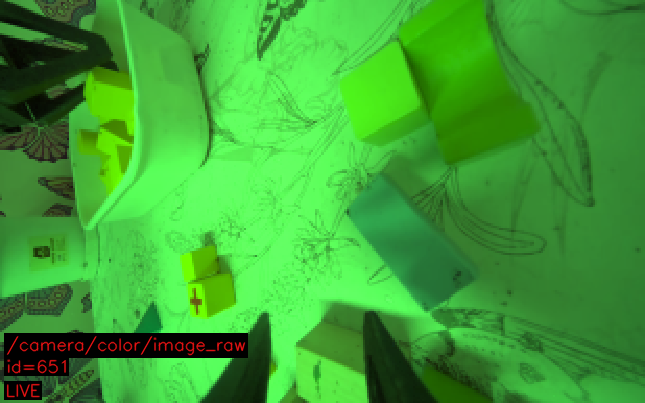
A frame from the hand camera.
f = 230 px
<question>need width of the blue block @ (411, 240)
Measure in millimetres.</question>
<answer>30 millimetres</answer>
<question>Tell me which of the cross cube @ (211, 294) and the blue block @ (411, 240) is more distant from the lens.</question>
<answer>The cross cube</answer>
